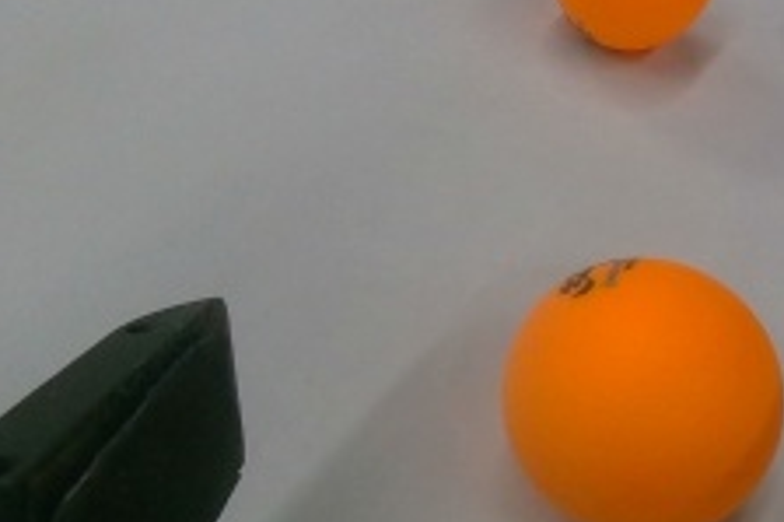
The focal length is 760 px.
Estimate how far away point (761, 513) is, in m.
0.124
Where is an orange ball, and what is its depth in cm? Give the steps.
Pixel: (645, 394)
Endpoints: (505, 399), (782, 399)
Size in the image = 782 - 505 = 277 px
Physical size: about 3.7 cm
Distance from the camera = focal length * physical size / size in the image = 760 * 3.7 / 277 = 10.2 cm
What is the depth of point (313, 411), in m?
0.128
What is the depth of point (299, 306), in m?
0.141
